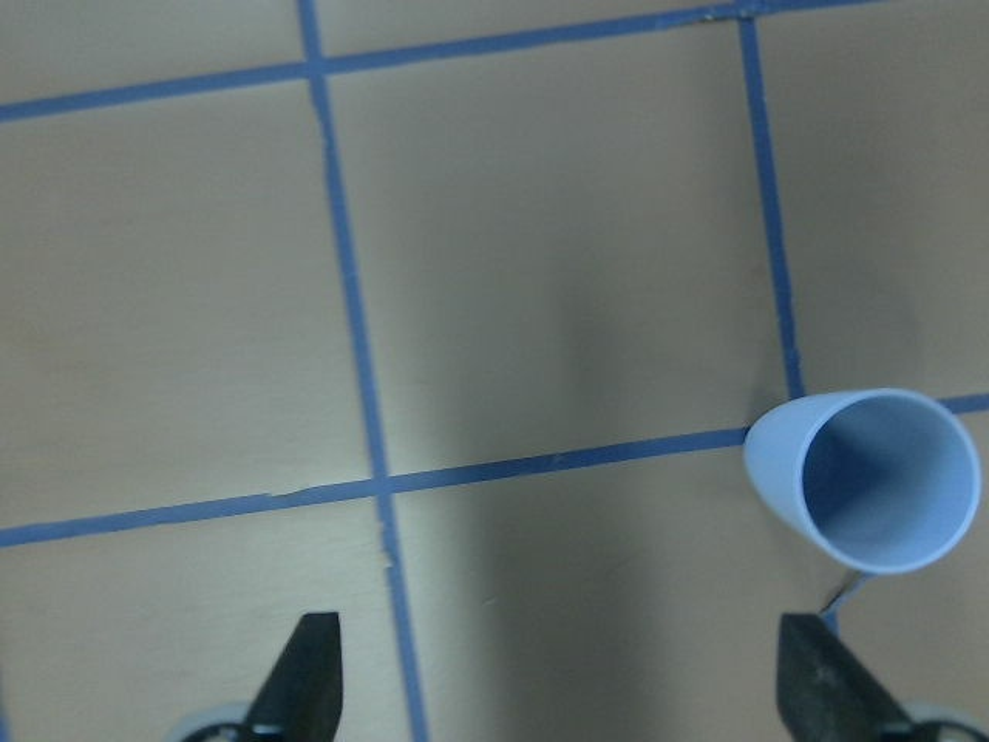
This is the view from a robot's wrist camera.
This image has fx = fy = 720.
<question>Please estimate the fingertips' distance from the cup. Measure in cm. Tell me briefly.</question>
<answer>The straight-line distance between the gripper tips and the cup is 29.0 cm.</answer>
